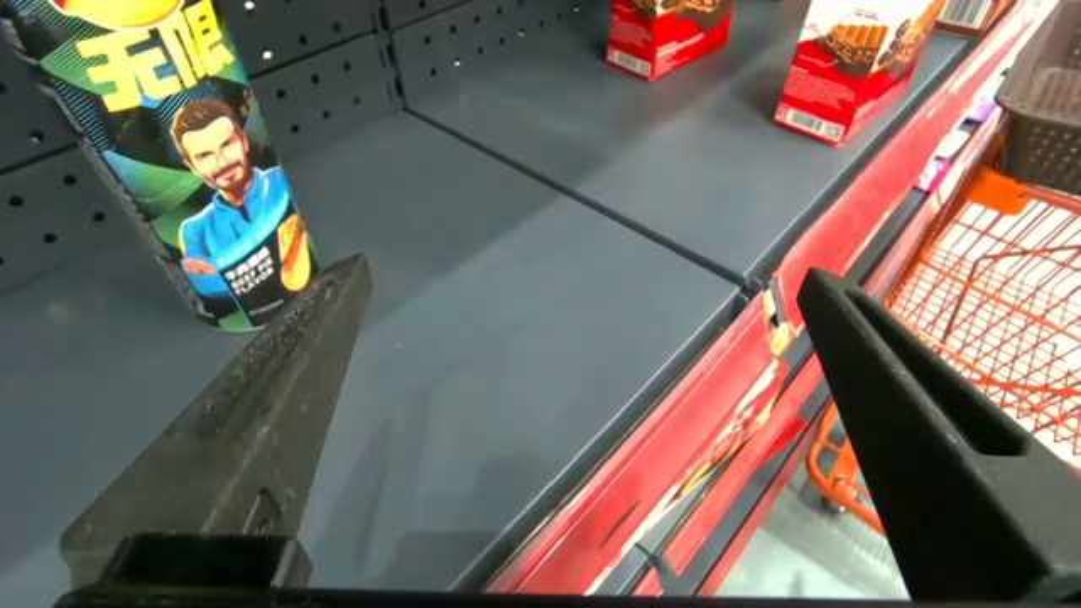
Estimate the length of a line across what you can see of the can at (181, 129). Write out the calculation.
Actual size ≈ 6.6 cm
Edges: (107, 179), (249, 84)
Apparent size = √((249 − 107)² + (179 − 84)²) = 171 px
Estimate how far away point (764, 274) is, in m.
0.301
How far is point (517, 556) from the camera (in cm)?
21.2
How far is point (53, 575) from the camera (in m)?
0.210
